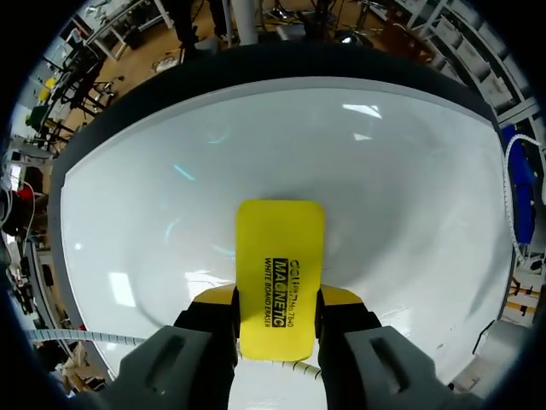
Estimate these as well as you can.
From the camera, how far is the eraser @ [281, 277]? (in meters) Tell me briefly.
The eraser @ [281, 277] appears at a camera distance of 0.089 m.
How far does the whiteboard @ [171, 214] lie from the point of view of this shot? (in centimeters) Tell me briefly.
The whiteboard @ [171, 214] sits 12.6 cm from the camera.
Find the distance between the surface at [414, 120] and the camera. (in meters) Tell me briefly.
Looking through the camera, the surface at [414, 120] is about 0.127 m away.
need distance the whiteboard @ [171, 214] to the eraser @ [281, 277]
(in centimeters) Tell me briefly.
The real-world distance between the whiteboard @ [171, 214] and the eraser @ [281, 277] is approximately 9.8 cm.
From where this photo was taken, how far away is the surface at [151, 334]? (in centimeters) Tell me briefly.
In this image, the depth of the surface at [151, 334] is roughly 11.8 cm.
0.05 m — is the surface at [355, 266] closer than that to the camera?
no
